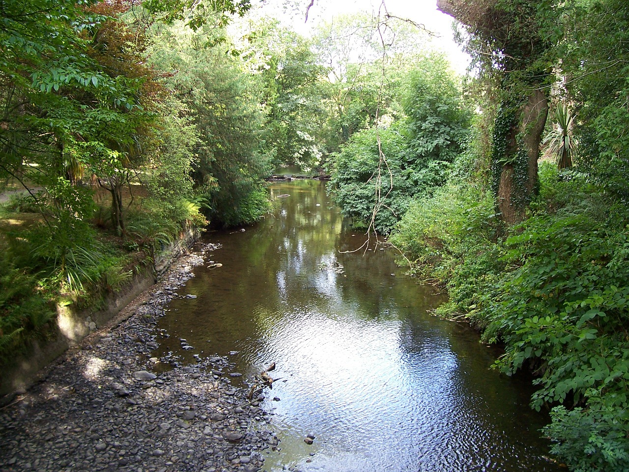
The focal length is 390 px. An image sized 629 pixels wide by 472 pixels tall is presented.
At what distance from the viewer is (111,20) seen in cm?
796

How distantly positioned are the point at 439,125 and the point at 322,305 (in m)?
10.7

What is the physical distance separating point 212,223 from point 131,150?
9058 mm

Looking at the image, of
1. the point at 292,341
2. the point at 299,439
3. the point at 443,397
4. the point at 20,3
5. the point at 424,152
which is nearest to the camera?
the point at 20,3

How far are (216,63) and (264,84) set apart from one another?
740 centimetres

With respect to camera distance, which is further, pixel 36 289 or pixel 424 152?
pixel 424 152

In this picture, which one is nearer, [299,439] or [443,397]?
[299,439]

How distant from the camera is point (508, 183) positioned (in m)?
8.44

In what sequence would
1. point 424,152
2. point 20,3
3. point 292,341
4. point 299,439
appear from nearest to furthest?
point 20,3, point 299,439, point 292,341, point 424,152

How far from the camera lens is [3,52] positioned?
15.0 feet

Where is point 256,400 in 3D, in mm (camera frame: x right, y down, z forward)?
(-851, 2422, 5812)

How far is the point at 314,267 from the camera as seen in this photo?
1282 cm

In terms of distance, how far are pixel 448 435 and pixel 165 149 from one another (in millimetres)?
10203

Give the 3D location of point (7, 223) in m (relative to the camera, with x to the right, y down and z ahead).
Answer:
(-6.45, -0.26, 8.30)

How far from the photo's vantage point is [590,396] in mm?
4273

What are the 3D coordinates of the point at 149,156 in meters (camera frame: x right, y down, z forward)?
(-4.39, -2.13, 10.51)

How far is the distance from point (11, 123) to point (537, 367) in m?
9.51

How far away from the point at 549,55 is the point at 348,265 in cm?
810

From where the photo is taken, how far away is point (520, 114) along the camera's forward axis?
8141 mm

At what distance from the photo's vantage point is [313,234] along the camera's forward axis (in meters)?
17.9

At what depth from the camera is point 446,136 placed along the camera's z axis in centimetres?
1631

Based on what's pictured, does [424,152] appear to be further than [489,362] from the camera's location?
Yes

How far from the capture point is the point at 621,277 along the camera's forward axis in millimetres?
4688
